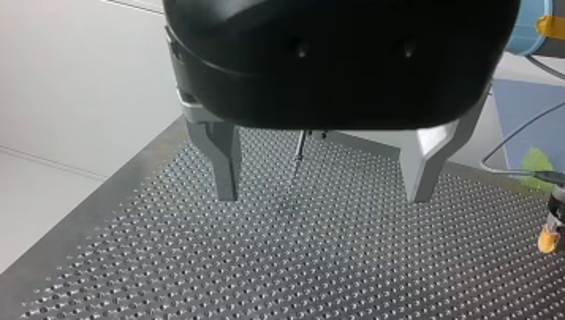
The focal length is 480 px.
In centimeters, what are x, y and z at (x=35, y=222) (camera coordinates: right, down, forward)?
(-85.1, 21.6, 167.5)

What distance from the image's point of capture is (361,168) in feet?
2.978

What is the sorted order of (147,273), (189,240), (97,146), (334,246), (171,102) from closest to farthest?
(147,273) < (189,240) < (334,246) < (171,102) < (97,146)

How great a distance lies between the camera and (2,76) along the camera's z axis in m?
1.825

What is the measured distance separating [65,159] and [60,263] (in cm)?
149.6

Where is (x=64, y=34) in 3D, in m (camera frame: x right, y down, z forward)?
(-0.755, -0.435, 1.683)

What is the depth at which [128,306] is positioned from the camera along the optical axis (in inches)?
20.99

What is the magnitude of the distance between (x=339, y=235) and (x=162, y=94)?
3.822 feet

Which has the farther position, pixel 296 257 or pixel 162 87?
pixel 162 87

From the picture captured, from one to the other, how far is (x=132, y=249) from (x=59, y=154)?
149.5cm

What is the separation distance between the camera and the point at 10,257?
60.24 inches

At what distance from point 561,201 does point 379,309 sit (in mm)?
244

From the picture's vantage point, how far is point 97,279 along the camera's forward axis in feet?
1.831

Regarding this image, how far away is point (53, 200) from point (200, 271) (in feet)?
4.581

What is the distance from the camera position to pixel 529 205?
907 millimetres

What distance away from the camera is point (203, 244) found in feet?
2.113

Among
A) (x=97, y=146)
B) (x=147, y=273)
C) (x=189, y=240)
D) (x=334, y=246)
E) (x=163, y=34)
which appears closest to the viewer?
(x=147, y=273)

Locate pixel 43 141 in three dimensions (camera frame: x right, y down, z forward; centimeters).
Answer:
(-93.9, -7.1, 191.2)

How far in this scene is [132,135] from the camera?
1.812m

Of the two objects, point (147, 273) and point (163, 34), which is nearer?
point (147, 273)

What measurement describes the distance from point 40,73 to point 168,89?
1.635ft

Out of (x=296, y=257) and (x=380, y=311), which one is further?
(x=296, y=257)

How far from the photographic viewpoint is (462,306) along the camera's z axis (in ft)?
2.069
